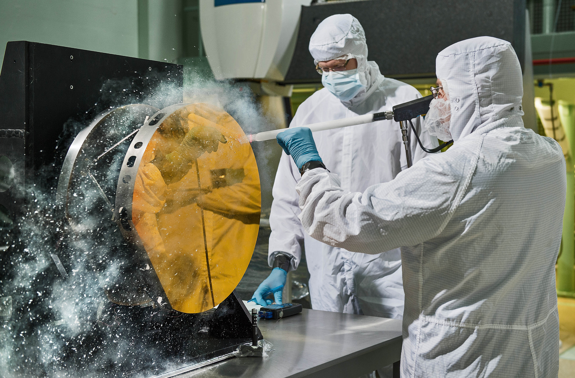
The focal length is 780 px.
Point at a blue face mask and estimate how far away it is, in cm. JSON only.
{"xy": [342, 83], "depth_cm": 248.9}
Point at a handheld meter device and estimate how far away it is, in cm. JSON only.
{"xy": [279, 311], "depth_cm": 218.8}
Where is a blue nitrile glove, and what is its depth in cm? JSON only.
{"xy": [299, 145], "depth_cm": 198.8}
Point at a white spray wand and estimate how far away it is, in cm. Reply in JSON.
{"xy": [327, 125], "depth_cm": 209.7}
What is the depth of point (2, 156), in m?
1.665
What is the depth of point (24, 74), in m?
1.624
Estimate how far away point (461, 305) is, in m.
1.781
